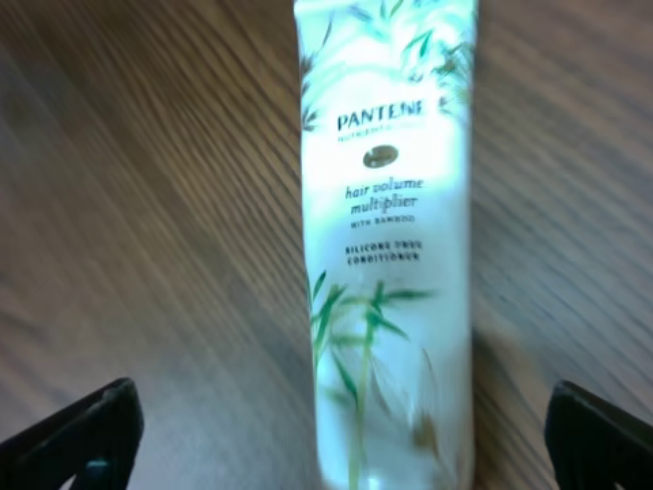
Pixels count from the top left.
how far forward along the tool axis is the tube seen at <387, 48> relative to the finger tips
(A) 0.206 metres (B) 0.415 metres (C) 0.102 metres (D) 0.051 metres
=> C
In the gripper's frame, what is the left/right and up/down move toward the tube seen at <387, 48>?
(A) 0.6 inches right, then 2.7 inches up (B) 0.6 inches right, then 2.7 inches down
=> A
